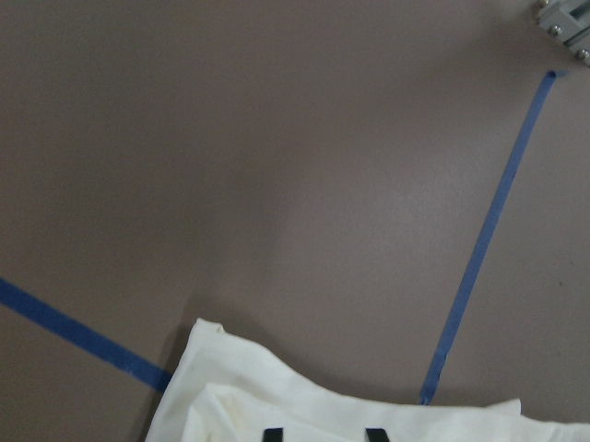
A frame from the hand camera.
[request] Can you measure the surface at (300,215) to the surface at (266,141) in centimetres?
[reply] 5.1
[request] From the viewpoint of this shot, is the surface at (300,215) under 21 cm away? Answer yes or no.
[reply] no
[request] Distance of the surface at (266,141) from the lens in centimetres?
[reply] 27.2
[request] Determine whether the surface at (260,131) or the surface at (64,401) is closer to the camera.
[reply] surface at (64,401)
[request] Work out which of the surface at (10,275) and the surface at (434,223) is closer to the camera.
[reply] surface at (10,275)
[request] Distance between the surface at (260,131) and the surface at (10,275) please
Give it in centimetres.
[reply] 15.9
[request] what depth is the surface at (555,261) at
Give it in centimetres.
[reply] 32.6
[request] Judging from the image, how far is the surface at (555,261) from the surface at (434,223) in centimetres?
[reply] 10.8
